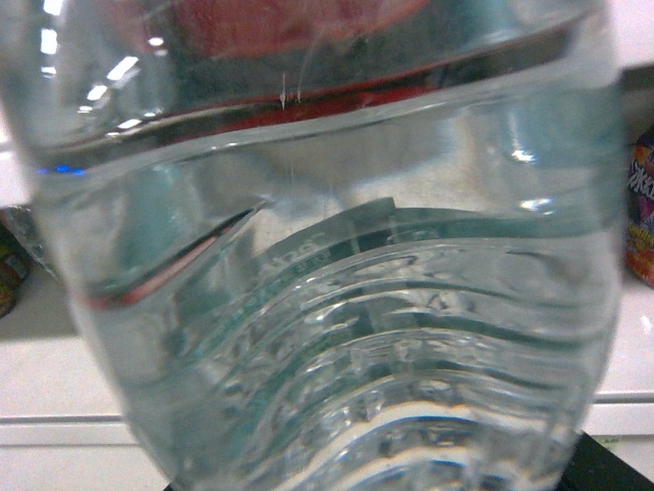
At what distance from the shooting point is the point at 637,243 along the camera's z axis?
406mm

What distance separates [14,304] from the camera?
612 mm

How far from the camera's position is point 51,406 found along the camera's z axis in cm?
45.9

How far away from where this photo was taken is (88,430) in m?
0.43

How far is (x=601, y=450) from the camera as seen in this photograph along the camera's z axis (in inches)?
2.74
